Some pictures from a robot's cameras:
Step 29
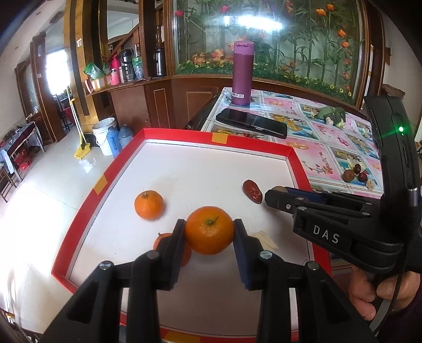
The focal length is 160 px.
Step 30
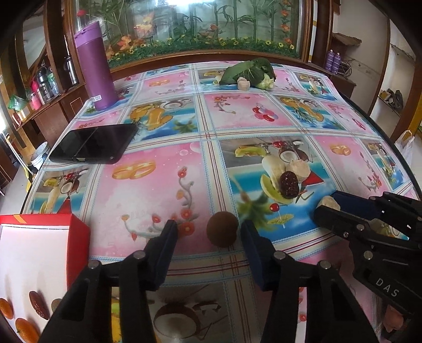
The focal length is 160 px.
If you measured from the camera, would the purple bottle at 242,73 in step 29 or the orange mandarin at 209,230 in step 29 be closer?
The orange mandarin.
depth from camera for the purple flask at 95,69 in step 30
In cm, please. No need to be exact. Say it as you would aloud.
Twenty-two centimetres.
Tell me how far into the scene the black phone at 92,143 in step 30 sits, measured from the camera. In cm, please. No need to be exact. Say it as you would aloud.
Nineteen centimetres.
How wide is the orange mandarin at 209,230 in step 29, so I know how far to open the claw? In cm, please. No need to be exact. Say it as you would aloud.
Three centimetres.
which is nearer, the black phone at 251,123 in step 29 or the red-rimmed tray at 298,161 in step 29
The red-rimmed tray.
